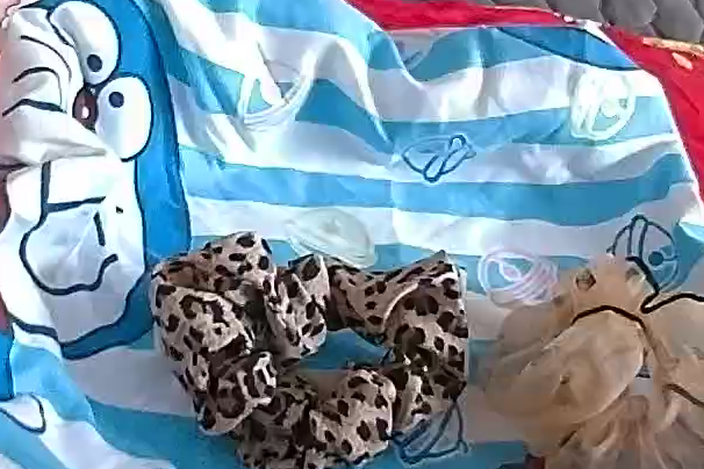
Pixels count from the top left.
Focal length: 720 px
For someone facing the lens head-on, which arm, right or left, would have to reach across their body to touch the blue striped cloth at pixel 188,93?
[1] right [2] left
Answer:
2
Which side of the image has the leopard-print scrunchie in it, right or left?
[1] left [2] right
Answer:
1
